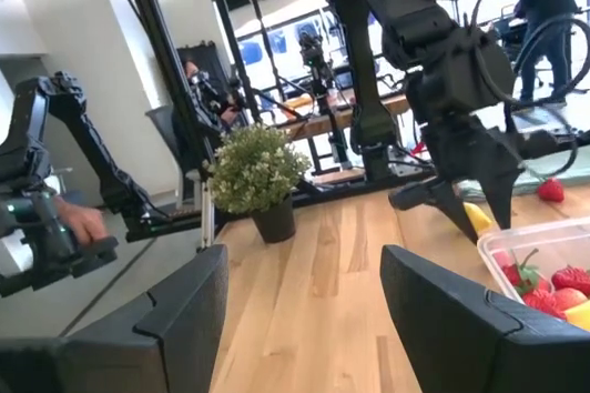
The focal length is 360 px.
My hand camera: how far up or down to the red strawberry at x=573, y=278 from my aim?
down 135 mm
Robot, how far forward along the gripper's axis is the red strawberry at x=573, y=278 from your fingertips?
approximately 198 mm
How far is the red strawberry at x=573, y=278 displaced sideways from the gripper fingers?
right 270 mm
